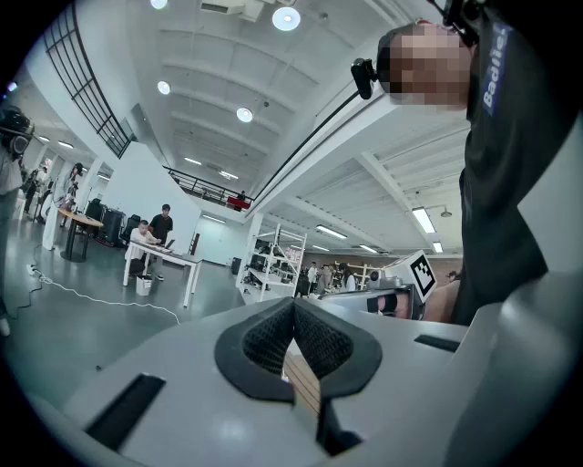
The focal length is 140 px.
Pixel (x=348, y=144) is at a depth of 122 centimetres.
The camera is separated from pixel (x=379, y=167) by 156 centimetres.
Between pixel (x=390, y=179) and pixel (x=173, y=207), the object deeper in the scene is pixel (x=173, y=207).
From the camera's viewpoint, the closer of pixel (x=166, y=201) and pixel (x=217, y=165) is pixel (x=166, y=201).
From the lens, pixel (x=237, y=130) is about 520 centimetres away.
